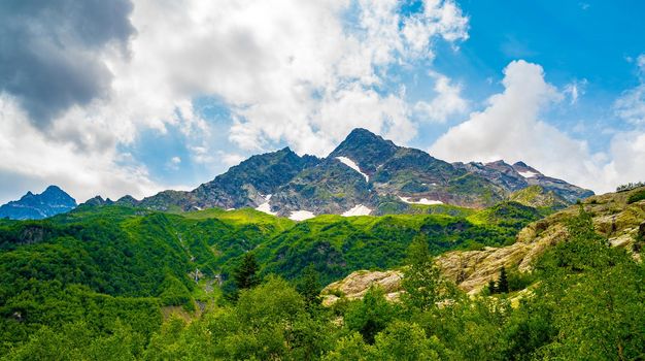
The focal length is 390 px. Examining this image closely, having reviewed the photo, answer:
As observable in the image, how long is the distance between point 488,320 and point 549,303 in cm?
1016

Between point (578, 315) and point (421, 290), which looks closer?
point (578, 315)

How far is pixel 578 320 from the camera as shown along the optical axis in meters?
35.1

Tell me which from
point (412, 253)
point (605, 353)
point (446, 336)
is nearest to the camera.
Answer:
point (605, 353)

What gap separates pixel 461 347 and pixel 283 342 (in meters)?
27.6

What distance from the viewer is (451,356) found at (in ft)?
157

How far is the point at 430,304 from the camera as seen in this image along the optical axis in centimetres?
6906

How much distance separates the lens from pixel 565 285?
167 ft

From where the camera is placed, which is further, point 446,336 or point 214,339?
point 214,339

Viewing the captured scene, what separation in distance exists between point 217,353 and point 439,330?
37.4 metres

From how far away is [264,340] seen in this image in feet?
202

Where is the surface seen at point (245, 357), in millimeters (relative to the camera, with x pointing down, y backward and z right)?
(27149, -60531, -11794)

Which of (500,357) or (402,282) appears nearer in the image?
(500,357)

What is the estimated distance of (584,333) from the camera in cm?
3328

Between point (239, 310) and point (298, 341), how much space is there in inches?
660

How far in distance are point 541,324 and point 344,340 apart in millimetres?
25885

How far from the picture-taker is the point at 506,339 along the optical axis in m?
51.9

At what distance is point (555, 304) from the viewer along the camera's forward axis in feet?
164

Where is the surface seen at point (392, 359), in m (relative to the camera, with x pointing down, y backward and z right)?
(18.12, -39.94, 7.05)

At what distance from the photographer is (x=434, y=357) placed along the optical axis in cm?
3950

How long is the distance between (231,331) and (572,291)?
192 feet

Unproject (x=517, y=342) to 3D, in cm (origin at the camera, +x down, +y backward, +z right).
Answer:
(2137, -5188, 2571)

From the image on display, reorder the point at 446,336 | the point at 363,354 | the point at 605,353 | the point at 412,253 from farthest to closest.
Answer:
the point at 412,253 → the point at 446,336 → the point at 363,354 → the point at 605,353
